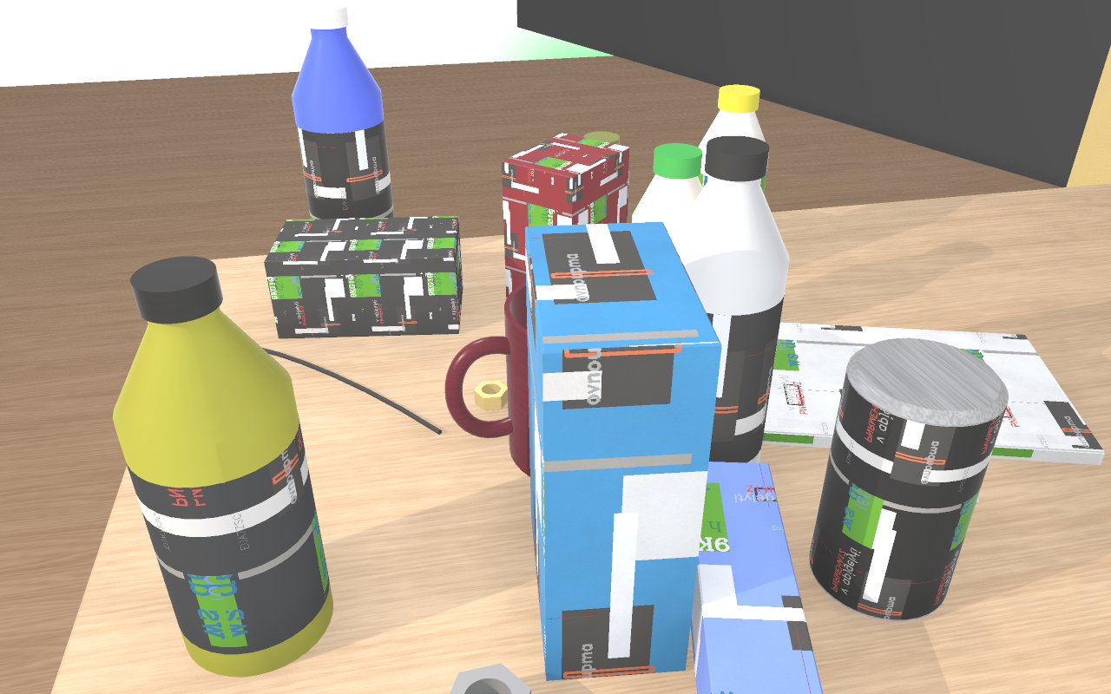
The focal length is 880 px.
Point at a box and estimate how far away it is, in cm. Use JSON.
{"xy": [366, 277], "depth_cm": 62.3}
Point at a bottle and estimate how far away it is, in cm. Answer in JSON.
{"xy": [340, 124], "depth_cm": 65.7}
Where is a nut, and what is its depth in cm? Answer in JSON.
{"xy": [490, 395], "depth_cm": 56.5}
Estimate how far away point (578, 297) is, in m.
0.34
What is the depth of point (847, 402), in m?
0.39
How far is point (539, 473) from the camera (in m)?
0.36
